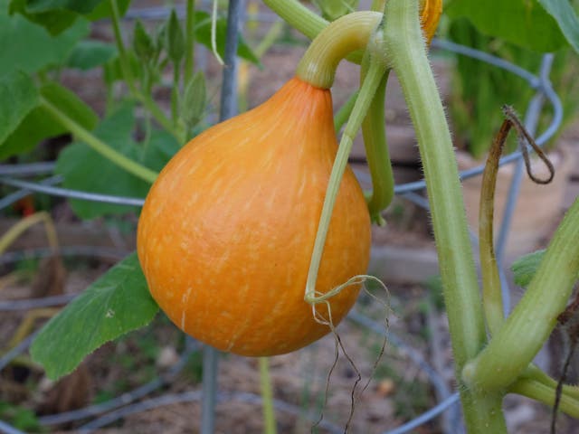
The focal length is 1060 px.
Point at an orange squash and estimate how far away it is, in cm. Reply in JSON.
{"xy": [254, 227], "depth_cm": 66.5}
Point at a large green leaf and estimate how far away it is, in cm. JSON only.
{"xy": [95, 318], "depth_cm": 79.5}
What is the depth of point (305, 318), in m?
0.69
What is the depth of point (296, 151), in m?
0.68
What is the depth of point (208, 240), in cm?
67.2
